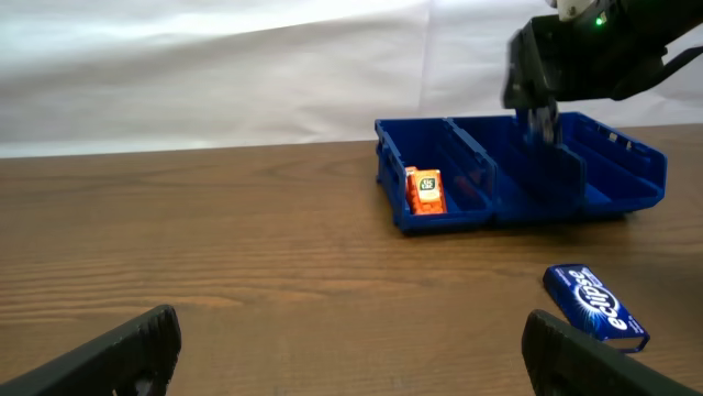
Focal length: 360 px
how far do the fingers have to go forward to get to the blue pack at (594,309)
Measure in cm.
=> To be level with the blue pack at (594,309), the gripper must still advance 15.0 cm.
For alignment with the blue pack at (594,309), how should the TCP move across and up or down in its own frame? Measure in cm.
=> Aligning the claw with the blue pack at (594,309) in the tool frame takes 18.7 cm to the right and 12.6 cm down.
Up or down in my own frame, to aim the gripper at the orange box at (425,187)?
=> For pointing at the orange box at (425,187), the required vertical shift in the end effector's frame is down.
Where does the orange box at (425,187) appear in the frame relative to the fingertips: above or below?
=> The orange box at (425,187) appears above the fingertips in the frame.
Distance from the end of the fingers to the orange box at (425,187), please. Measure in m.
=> The orange box at (425,187) sits 0.321 m from the gripper's fingertips.
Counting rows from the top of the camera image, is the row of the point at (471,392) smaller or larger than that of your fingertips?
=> The row number is larger for the point at (471,392).
